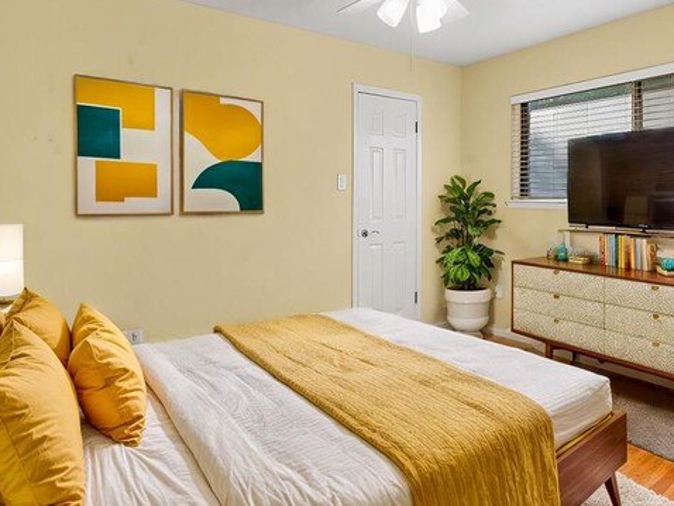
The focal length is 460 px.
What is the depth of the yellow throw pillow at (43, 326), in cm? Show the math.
Opposite edges: (11, 304), (70, 352)
Actual span ≈ 25.6 cm
Apparent span = √((70 - 11)² + (352 - 304)²) = 76 px
Depth = focal length × actual span / apparent span = 460 × 25.6 / 76 = 154.9 cm
